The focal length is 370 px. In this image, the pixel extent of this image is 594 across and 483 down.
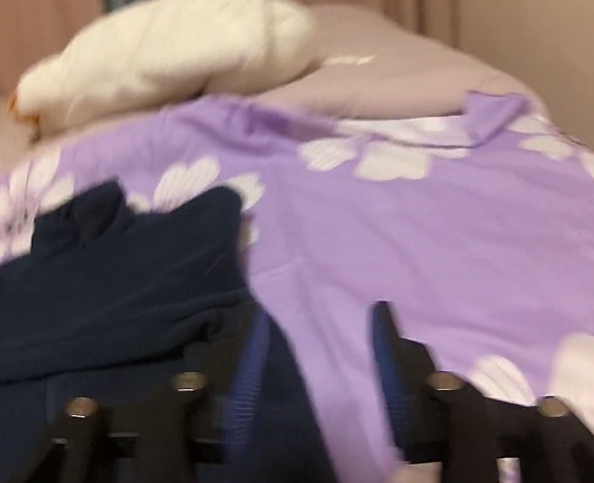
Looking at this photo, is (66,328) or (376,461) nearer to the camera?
(376,461)

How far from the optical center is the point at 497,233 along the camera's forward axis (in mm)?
308

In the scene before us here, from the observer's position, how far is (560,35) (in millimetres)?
674

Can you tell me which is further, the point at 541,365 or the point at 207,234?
the point at 207,234

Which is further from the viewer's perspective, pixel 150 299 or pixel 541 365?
pixel 150 299

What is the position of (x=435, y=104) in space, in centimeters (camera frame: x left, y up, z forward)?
(-19.9, 19.8, 49.3)

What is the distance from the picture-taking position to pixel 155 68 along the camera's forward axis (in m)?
0.499

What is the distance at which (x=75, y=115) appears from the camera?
0.554m

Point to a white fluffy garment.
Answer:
(168, 58)

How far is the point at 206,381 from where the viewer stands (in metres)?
0.083

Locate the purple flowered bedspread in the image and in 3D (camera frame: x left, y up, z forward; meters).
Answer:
(474, 238), at (-0.158, 0.002, 0.309)

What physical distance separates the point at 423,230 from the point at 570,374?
0.605 feet

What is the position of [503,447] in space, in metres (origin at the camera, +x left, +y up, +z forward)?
(-0.044, -0.045, 0.064)

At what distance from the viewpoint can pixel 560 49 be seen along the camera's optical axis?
2.283 ft

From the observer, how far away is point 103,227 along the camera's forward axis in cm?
39.4

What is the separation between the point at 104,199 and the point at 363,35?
2.081 feet

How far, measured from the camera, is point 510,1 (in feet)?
2.629

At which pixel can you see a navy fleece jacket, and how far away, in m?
(96,286), 0.331 m

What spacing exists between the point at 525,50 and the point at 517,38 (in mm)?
52

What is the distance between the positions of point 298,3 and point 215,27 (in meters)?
0.716
